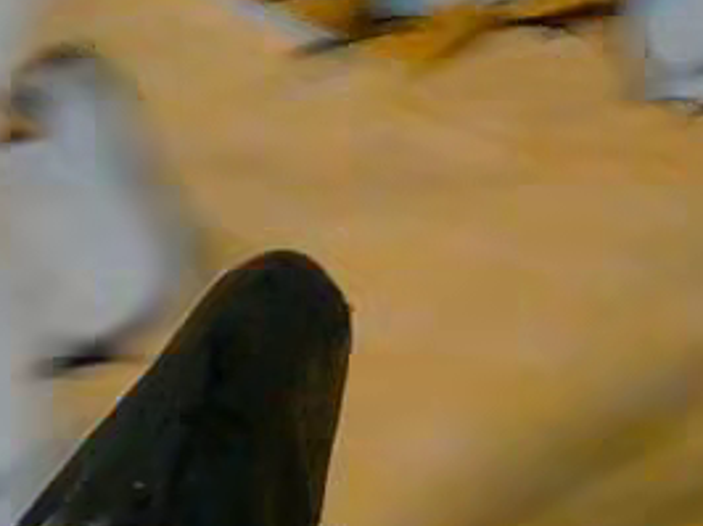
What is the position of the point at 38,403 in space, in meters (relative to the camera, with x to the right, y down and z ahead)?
(-0.083, 0.038, 0.311)

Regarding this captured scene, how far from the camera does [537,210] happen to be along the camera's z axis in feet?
0.783

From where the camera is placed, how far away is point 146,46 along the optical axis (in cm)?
34.8

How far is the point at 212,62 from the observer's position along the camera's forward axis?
0.338 m

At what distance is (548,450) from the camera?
19.8 centimetres

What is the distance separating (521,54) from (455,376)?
9.76 inches

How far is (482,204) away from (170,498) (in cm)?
18.3

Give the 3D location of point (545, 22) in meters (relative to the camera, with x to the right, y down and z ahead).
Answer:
(0.080, -0.099, 0.440)

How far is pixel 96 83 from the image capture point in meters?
0.352

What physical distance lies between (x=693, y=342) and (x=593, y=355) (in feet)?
0.073

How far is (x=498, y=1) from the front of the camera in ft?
1.497

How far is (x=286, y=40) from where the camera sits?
342mm

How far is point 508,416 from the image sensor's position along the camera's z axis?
7.80 inches

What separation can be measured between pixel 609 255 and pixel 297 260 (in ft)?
0.426

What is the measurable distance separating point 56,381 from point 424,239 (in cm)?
12.5

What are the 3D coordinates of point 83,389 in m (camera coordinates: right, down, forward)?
(-0.068, 0.033, 0.296)

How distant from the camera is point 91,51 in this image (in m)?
0.358

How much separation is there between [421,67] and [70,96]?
0.133 m
